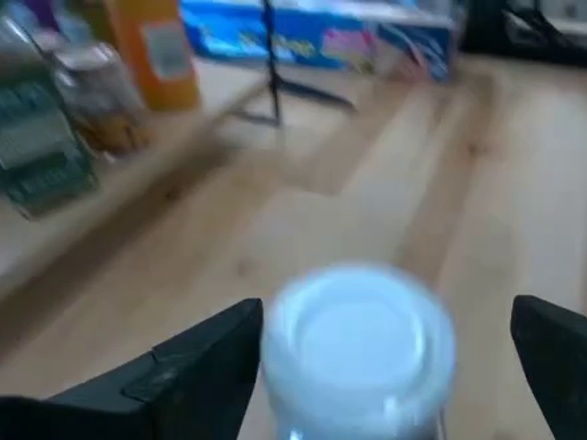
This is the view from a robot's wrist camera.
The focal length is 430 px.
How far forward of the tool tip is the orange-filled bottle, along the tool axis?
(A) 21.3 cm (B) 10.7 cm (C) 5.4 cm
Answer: A
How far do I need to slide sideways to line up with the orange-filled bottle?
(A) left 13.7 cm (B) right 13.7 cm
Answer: A
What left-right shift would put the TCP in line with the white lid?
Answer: Left 0.7 cm
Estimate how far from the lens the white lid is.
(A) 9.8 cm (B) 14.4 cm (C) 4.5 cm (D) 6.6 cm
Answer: A
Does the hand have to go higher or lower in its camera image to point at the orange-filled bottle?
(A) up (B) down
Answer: A
